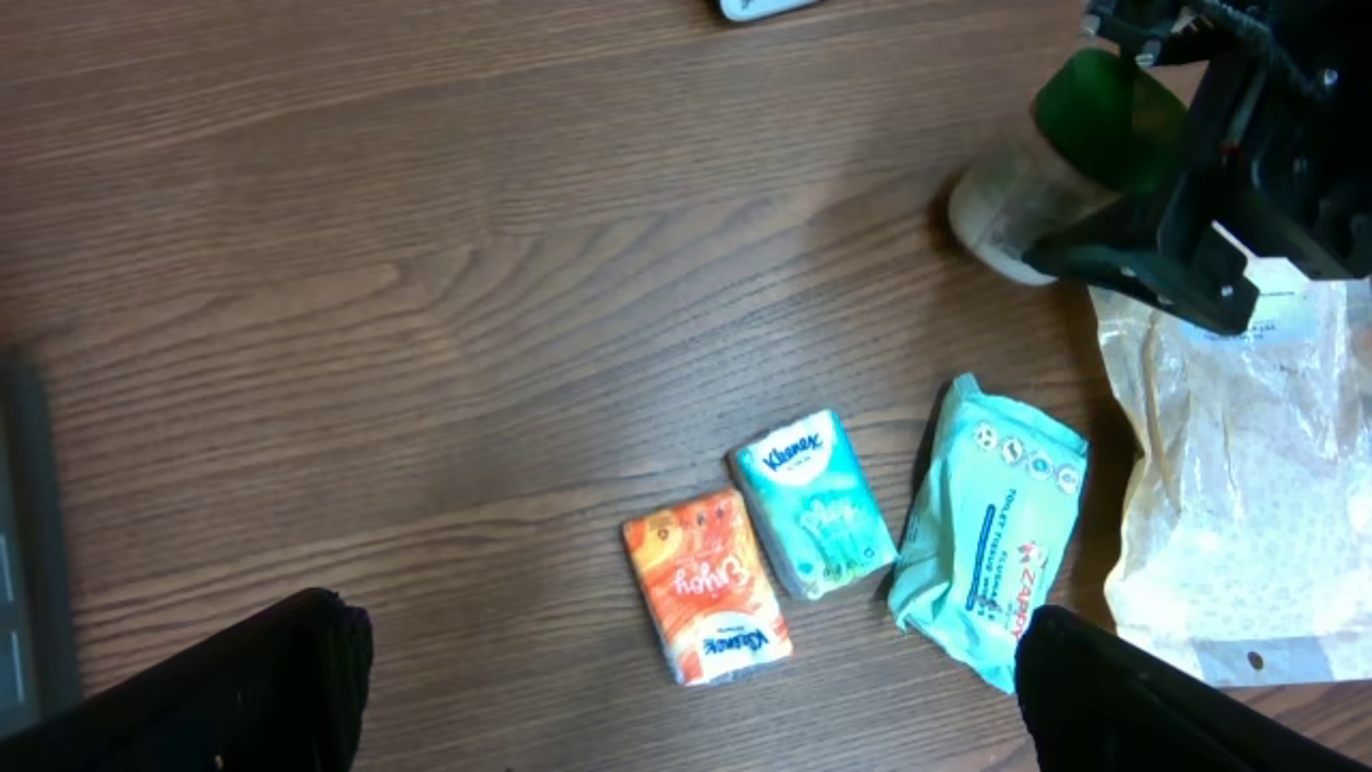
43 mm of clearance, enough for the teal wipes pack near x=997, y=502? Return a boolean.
false
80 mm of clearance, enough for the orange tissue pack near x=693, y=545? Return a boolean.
true
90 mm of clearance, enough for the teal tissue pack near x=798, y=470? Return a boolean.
true
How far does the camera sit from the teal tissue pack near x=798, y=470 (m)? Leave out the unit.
0.30
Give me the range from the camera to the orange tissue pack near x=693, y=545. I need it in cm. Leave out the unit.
29
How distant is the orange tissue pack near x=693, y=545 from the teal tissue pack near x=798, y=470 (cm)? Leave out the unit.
6
